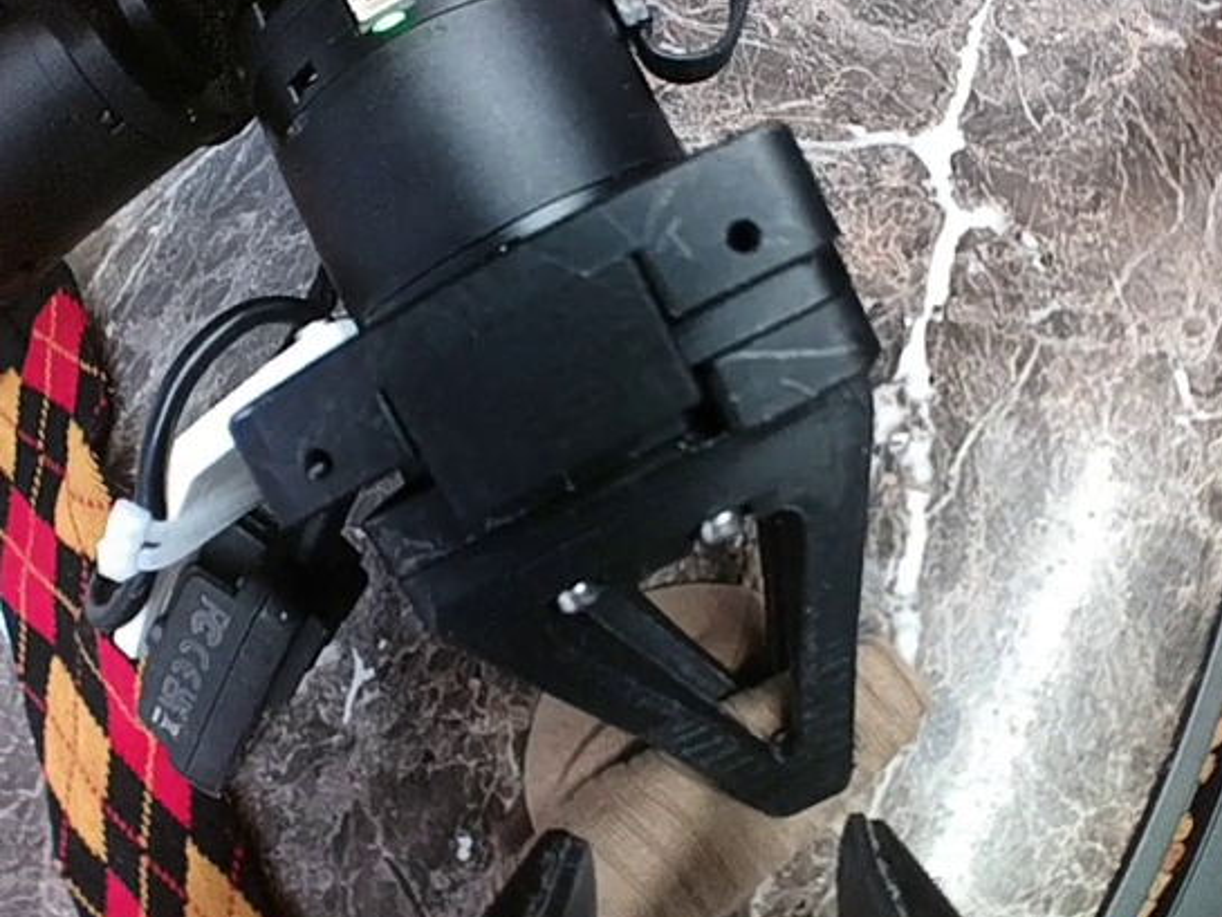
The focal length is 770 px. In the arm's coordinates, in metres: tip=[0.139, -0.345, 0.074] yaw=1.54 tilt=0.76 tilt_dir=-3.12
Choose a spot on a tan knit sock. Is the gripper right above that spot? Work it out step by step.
Tan knit sock: pixel (684, 853)
Spot straight below the gripper: (725, 823)
Error right in the image ≈ -0.008 m
Error up in the image ≈ -0.005 m
Image right, in the arm's axes = (cos(yaw), sin(yaw)) = (cos(1.54), sin(1.54)) = (0.031, 1.000)
Image up, in the arm's axes = (-sin(yaw), cos(yaw)) = (-1.000, 0.031)
Move = error right * image right + error up * image up = -0.008 * (0.031, 1.000) + (-0.005) * (-1.000, 0.031) = (0.005, -0.008) m
Goal = tip + move = (0.139, -0.345) + (0.005, -0.008) = (0.144, -0.353) m
Length of the move = sqrt(0.005^2 + (-0.008)^2) = 0.009 m
Lined up (within 0.02 m)? 0.009 < 0.02, so yes
